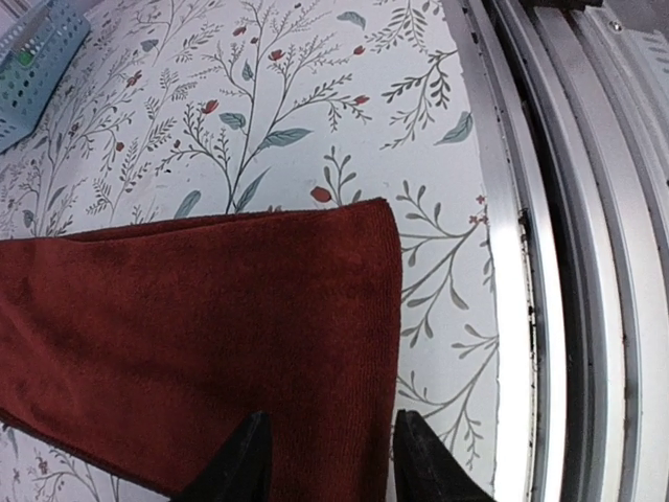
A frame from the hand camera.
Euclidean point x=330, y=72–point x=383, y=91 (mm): 37
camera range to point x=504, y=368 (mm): 124
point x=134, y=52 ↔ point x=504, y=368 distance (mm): 383
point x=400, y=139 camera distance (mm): 170
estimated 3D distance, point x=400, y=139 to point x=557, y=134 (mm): 84
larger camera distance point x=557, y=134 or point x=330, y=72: point x=330, y=72
